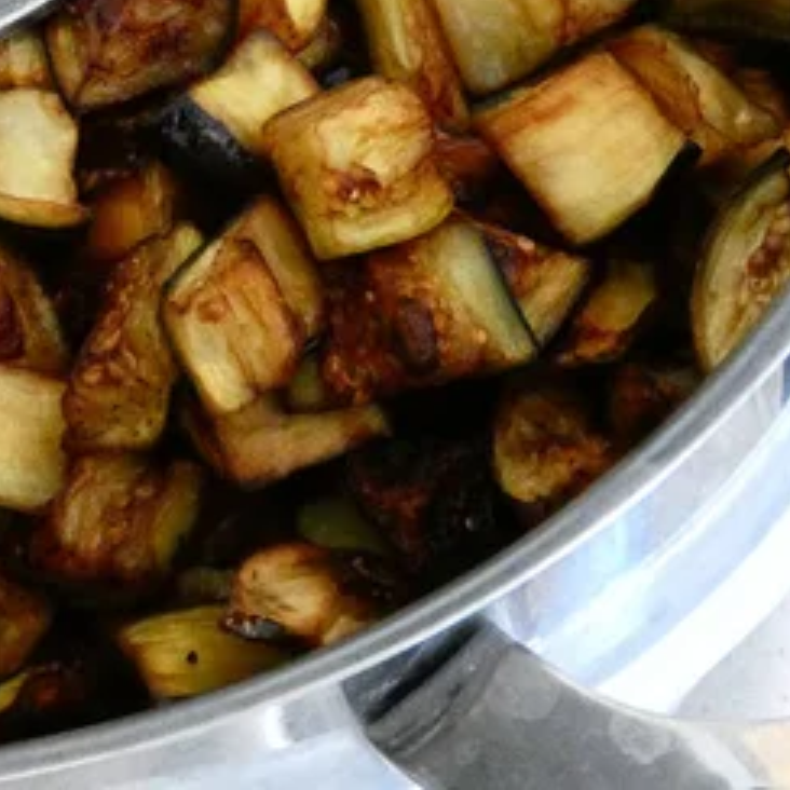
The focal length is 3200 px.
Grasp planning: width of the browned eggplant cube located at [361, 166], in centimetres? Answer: 2.6 cm
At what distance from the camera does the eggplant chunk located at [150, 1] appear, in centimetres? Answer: 47.0 cm
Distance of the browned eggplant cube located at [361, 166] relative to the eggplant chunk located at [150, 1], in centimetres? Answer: 4.2 cm
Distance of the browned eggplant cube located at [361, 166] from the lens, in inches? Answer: 17.8 in
